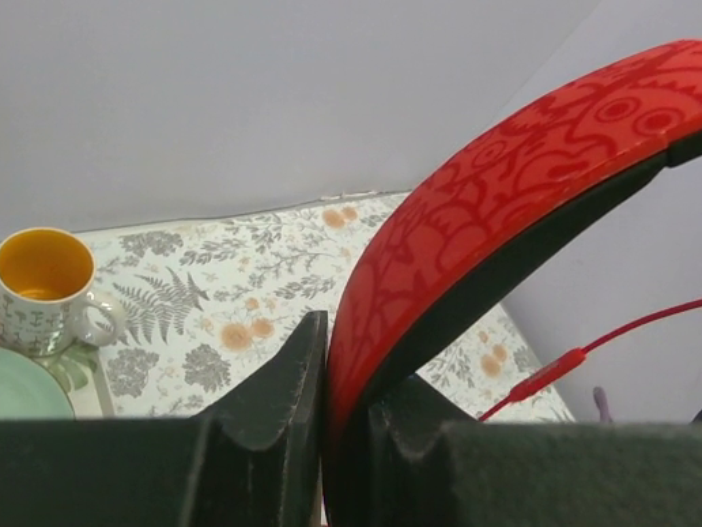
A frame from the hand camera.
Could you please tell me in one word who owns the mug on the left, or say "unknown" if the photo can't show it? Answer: Unknown
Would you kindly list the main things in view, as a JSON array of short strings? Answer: ["mug", "pale green round dish", "floral-patterned surface", "red and black curved band", "red cable", "dark gripper fingers", "plain pale wall"]
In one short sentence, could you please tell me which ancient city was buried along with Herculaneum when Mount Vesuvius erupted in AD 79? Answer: Pompeii was buried along with Herculaneum in that eruption.
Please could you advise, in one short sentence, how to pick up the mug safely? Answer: Grip it gently by the handle or around its body, and keep it upright in case there is something inside.
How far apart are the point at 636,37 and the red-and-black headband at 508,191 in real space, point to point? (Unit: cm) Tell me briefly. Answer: The estimated distance from the red-and-black headband at 508,191 to the point at 636,37 is 86.6 cm.
